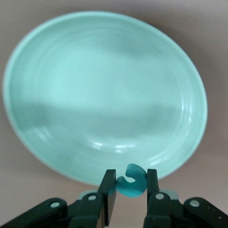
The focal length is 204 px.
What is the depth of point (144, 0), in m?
0.177
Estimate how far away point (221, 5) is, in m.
0.177
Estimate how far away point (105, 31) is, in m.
0.179
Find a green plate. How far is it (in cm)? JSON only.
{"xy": [68, 81], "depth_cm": 20.6}
